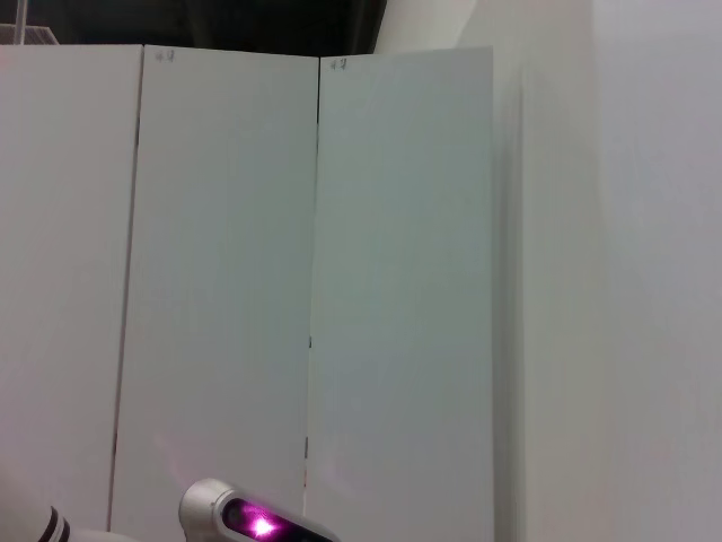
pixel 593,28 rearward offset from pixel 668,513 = 0.23 m.
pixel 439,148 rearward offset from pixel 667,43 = 0.60 m.
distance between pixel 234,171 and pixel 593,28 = 0.76 m.
